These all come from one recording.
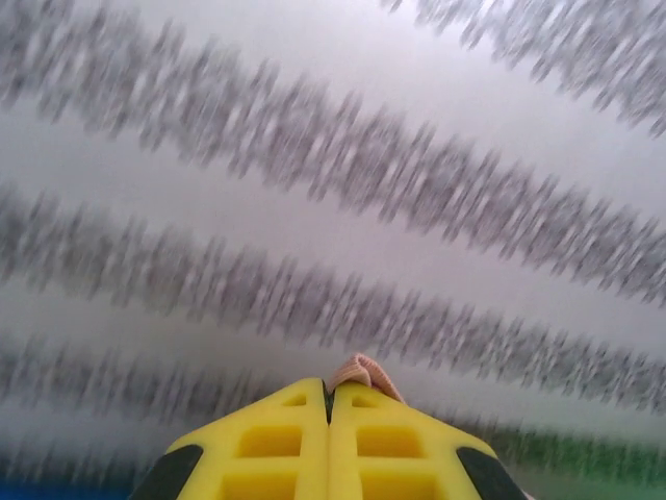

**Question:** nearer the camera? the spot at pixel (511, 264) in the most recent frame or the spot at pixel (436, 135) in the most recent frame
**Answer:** spot at pixel (436, 135) in the most recent frame

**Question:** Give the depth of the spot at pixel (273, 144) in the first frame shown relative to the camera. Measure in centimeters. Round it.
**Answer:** 29

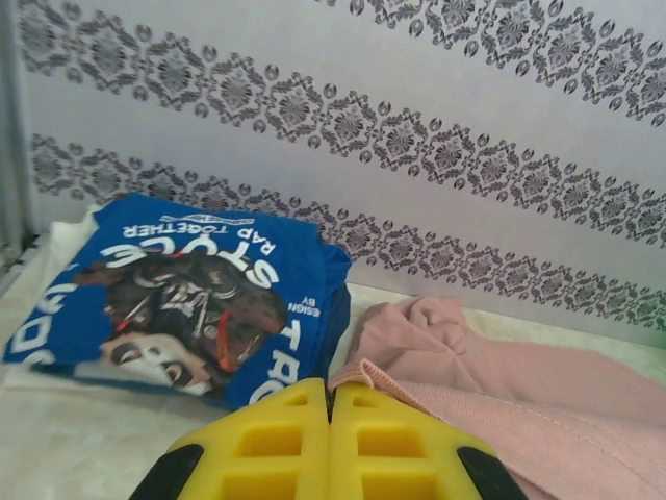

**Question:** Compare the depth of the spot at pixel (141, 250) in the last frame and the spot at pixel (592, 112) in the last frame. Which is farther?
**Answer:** spot at pixel (592, 112) in the last frame

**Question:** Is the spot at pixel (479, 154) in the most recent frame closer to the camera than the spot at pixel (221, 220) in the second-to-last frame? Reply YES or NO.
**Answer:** NO

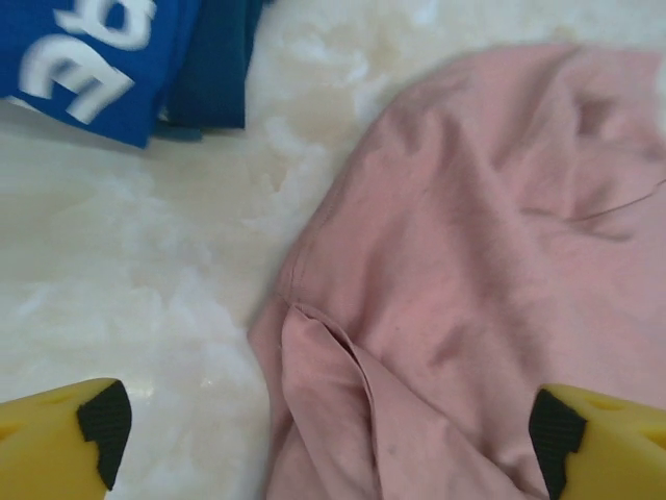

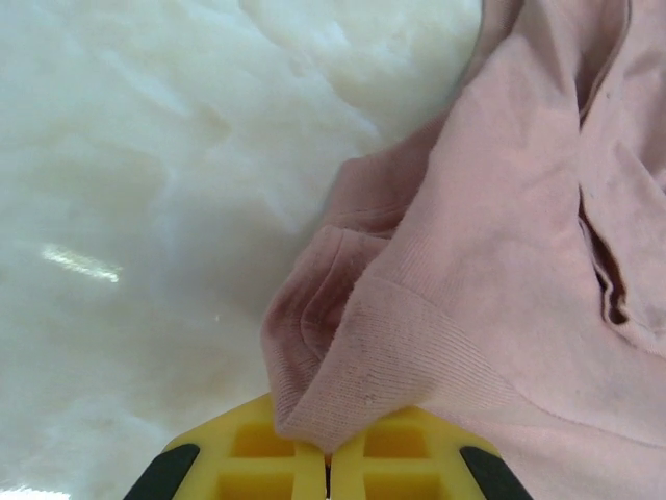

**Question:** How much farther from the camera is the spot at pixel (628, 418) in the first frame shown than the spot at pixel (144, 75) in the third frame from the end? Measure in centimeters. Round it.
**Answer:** 11

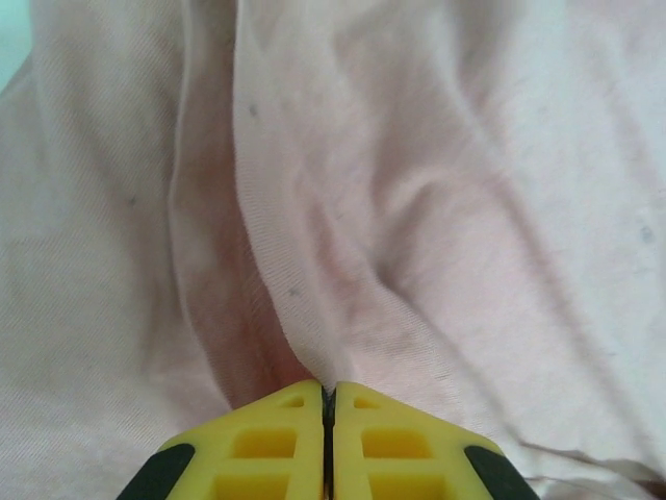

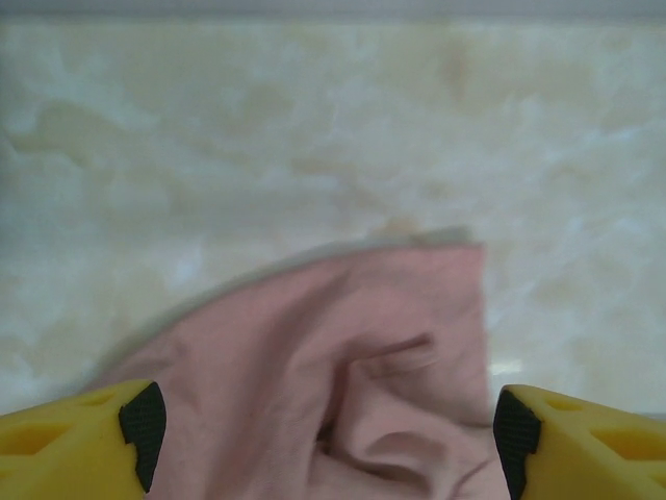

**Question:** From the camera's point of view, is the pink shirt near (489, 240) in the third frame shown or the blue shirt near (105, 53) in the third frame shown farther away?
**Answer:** pink shirt

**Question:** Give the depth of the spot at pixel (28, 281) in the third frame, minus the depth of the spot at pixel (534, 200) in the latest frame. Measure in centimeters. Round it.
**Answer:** -3

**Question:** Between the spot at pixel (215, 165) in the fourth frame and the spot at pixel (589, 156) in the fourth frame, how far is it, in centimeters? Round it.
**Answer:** 17

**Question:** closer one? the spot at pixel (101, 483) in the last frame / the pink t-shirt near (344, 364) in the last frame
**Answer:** spot at pixel (101, 483) in the last frame

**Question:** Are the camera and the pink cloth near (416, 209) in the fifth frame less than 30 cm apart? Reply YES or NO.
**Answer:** YES

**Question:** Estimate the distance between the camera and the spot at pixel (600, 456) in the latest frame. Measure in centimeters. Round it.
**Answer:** 6

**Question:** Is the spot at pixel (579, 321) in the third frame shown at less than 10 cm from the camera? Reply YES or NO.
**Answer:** NO

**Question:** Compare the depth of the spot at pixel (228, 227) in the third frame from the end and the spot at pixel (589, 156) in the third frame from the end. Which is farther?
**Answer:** spot at pixel (589, 156) in the third frame from the end

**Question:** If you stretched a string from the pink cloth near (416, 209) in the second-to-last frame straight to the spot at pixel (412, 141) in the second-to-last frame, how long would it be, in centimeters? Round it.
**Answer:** 2

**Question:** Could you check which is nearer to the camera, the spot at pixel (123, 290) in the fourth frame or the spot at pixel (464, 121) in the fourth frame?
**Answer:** spot at pixel (123, 290) in the fourth frame

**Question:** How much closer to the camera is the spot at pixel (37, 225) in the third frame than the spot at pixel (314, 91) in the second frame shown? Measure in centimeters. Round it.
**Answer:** 23

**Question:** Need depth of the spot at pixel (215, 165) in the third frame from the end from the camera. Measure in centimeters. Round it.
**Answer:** 13

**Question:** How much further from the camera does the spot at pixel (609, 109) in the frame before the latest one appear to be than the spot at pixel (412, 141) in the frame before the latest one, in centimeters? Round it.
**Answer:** 3

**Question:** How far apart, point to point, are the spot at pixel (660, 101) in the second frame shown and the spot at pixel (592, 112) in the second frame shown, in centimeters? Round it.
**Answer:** 7

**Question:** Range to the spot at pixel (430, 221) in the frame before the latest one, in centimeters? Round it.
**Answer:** 14

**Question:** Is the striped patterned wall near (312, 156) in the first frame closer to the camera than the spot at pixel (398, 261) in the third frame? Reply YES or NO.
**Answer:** NO

